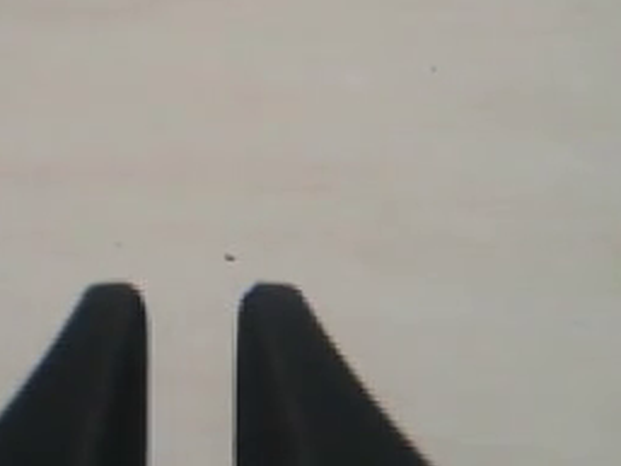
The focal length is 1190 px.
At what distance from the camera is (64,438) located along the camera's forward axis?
0.087 meters

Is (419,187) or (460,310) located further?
(419,187)

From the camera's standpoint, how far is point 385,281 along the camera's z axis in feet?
1.237

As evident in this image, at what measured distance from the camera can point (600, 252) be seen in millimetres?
393

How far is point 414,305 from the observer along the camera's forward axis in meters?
0.370

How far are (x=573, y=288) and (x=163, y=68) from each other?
174 millimetres

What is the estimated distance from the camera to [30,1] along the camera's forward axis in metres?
0.488

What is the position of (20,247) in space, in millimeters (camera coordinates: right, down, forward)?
(-92, 5, 378)

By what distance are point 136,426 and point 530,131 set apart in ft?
1.150

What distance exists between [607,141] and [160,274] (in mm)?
170

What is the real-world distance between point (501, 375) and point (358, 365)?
0.130 feet

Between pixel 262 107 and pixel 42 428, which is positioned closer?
pixel 42 428

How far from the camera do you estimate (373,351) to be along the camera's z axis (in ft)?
1.169

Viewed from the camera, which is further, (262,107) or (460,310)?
(262,107)

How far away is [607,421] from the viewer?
34.3 centimetres

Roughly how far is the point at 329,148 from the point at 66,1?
0.474 feet

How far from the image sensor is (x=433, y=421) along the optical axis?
1.111 feet

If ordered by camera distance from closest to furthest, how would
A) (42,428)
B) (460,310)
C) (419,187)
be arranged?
(42,428)
(460,310)
(419,187)

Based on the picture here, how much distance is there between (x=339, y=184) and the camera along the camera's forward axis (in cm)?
41.0

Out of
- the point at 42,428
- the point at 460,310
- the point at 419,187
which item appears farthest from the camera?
the point at 419,187

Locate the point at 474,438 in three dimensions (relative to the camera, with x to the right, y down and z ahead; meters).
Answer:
(0.043, 0.053, 0.336)

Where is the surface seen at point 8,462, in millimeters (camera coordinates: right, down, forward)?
(-21, 16, 84)

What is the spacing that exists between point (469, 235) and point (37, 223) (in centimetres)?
14.0
